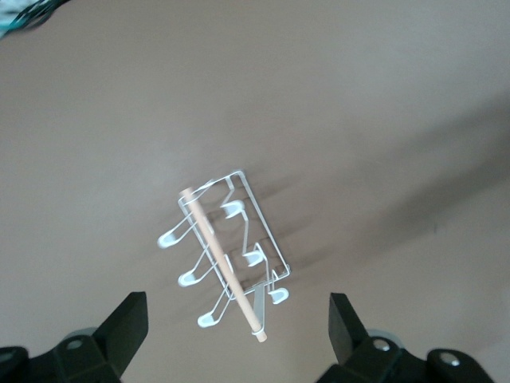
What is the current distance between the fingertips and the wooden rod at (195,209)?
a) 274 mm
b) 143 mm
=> a
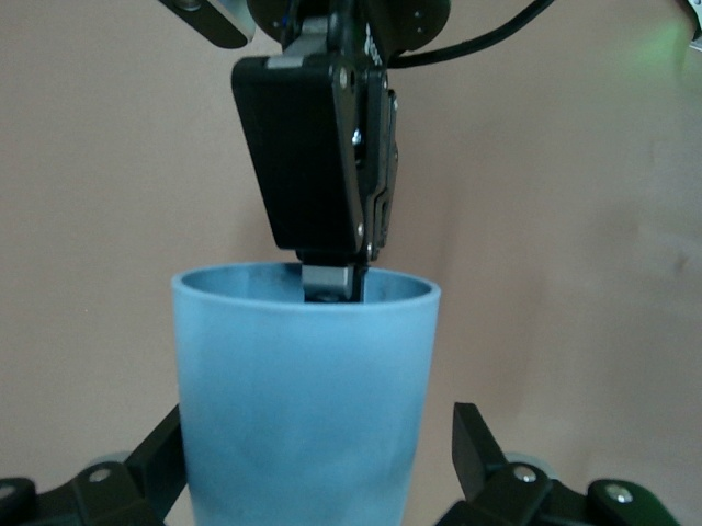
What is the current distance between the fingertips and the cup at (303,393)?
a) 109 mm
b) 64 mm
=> b
